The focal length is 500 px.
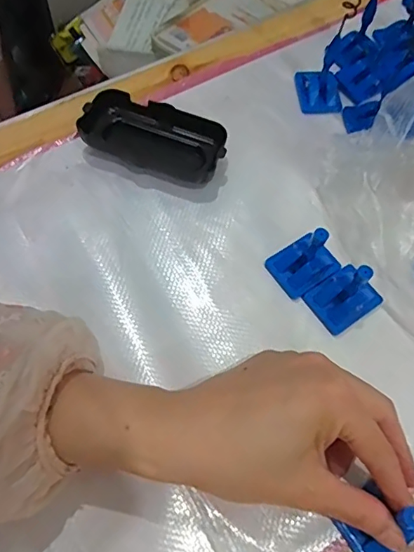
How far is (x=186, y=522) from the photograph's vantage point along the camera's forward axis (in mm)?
283

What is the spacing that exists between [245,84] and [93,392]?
0.971 ft

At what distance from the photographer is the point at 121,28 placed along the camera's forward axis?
1074 millimetres

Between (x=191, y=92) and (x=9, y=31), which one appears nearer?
(x=191, y=92)

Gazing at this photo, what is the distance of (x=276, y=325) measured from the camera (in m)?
0.339

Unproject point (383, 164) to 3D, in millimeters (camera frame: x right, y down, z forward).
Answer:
(120, -76, 340)

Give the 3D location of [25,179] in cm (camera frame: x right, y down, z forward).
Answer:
(-13.9, -7.4, 37.2)

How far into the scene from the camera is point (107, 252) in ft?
1.132

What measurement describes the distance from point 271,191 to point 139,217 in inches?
4.10

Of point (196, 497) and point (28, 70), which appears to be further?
point (28, 70)

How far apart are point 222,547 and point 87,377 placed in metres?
0.117

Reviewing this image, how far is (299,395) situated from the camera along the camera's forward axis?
25.0cm

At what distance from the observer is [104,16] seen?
3.500ft

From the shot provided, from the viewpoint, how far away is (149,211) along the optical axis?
36.4cm

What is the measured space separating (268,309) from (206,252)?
0.196 feet

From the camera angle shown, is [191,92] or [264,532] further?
[191,92]

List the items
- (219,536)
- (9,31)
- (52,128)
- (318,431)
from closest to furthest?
(318,431) < (219,536) < (52,128) < (9,31)

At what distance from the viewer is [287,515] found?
0.293 metres

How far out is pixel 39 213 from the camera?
35.6cm

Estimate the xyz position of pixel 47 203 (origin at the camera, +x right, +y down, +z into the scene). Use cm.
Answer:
(-11.7, -5.3, 35.9)

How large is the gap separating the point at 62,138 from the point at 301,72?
0.216 m

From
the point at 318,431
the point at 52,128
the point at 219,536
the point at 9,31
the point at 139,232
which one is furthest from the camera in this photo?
the point at 9,31

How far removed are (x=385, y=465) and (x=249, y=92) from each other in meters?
0.305
